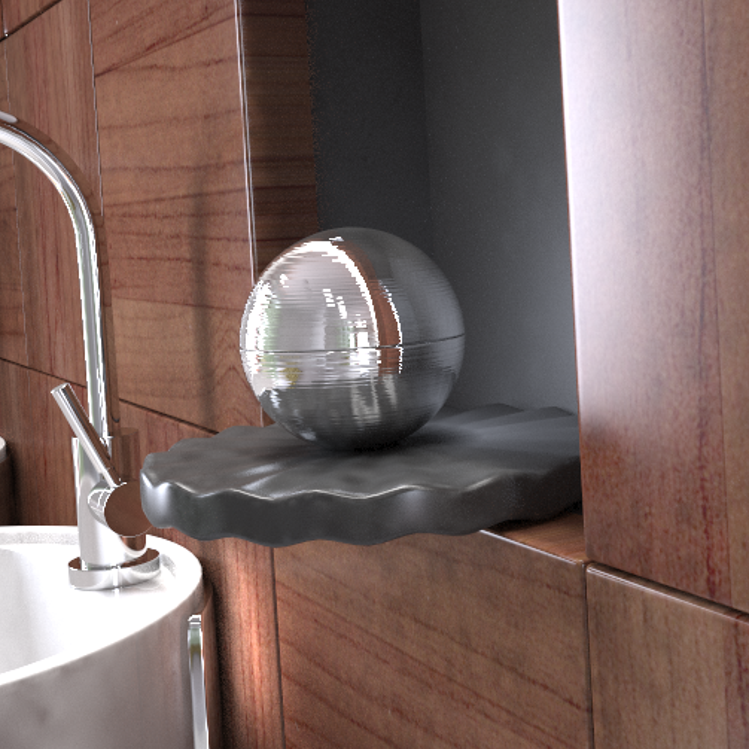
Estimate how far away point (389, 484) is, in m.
0.608
